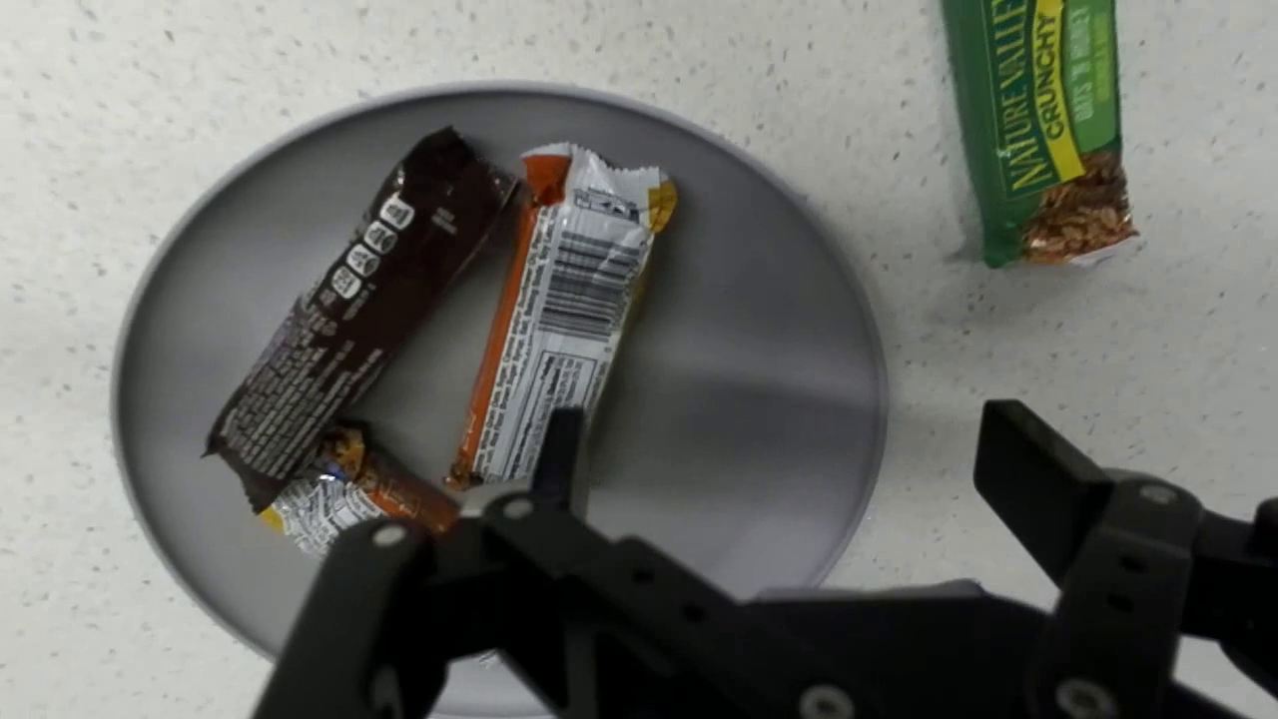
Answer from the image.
### Which one is more in the foreground, the brown-wrapped bar at pixel (360,310) or the gray plate at pixel (749,291)?
the brown-wrapped bar

### In the real world, how wide is the brown-wrapped bar at pixel (360,310)? (in centimetres)
2.9cm

### Give the depth of the table at pixel (879,61) relative to the camera. (in centimetres)
22.6cm

### depth from camera for the barcoded snack bar at pixel (569,310)
(in centimetres)
22.0cm

